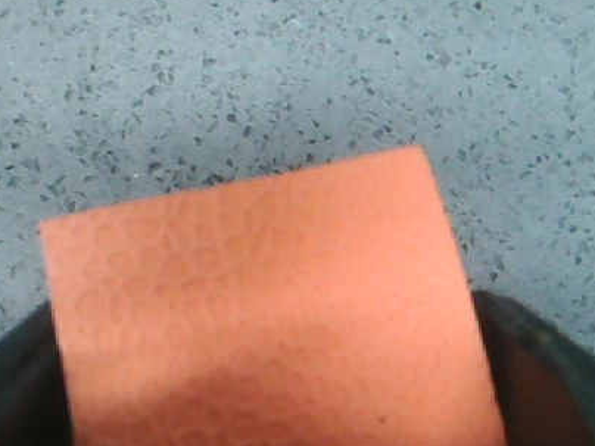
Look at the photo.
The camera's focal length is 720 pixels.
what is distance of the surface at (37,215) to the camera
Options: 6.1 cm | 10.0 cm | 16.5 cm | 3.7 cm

16.5 cm

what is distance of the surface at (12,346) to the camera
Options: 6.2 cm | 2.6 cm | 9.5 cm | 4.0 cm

9.5 cm

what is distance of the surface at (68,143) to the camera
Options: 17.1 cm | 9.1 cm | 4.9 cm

17.1 cm

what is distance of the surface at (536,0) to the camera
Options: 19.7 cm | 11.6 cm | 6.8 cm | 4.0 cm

19.7 cm

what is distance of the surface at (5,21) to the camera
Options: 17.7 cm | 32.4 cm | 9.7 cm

17.7 cm

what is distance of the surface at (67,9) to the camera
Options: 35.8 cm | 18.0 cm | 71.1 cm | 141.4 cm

18.0 cm

